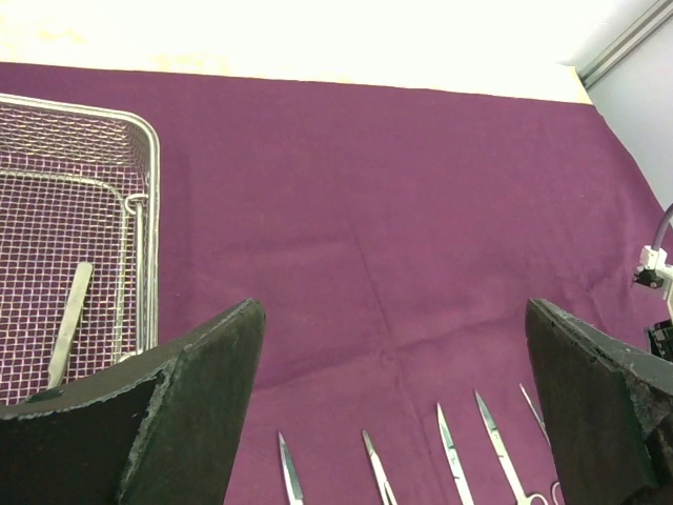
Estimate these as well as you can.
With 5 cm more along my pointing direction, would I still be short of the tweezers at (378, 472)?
no
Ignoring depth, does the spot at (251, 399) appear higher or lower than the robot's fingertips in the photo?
lower
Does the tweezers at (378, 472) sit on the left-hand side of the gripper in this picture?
yes
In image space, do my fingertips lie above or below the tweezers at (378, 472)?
above
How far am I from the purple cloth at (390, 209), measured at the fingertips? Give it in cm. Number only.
34.9
